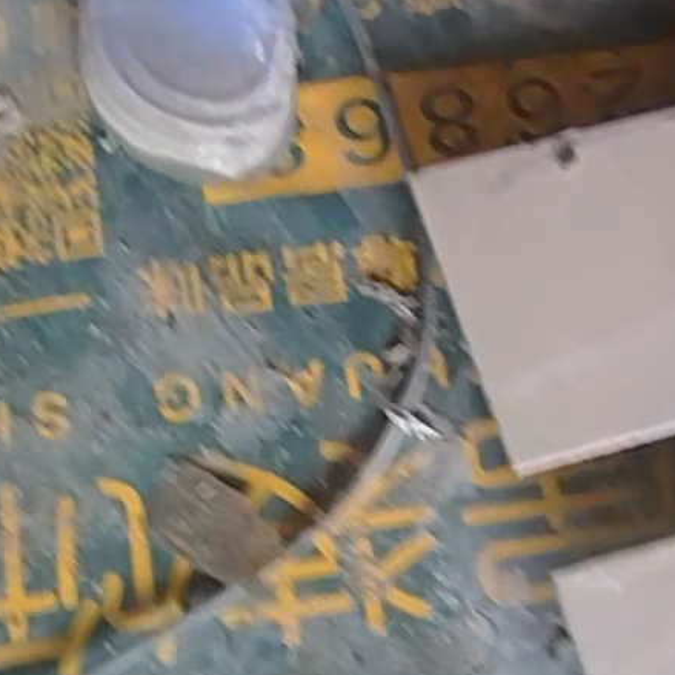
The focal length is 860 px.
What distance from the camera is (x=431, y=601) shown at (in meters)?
0.41

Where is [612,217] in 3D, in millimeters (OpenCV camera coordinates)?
(127, -53, 430)

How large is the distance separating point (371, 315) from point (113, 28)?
0.20 m

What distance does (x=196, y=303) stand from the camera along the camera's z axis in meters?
0.45

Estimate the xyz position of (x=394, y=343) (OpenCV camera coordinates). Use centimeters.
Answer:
(2.8, 0.5, 45.3)

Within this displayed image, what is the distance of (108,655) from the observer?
0.38m

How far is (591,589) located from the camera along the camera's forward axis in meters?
0.36

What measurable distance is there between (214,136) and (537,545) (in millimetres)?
260

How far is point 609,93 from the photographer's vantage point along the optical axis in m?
0.53

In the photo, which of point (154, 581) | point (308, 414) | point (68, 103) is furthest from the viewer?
point (68, 103)

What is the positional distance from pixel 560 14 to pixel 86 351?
1.091 ft

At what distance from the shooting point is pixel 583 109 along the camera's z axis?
20.69 inches

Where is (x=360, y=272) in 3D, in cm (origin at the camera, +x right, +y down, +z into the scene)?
(1.1, -3.2, 47.1)

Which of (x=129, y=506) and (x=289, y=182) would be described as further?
(x=289, y=182)

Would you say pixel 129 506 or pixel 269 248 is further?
pixel 269 248

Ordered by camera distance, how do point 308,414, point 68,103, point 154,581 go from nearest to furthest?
point 154,581 < point 308,414 < point 68,103

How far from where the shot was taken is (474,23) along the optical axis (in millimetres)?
533

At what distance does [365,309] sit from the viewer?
18.22 inches

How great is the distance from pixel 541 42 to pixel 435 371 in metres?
0.21

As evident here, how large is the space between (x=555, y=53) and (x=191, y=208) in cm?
22.6

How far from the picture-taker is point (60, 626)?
0.39 meters

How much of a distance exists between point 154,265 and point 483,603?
24.2 cm

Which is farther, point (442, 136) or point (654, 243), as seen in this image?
point (442, 136)
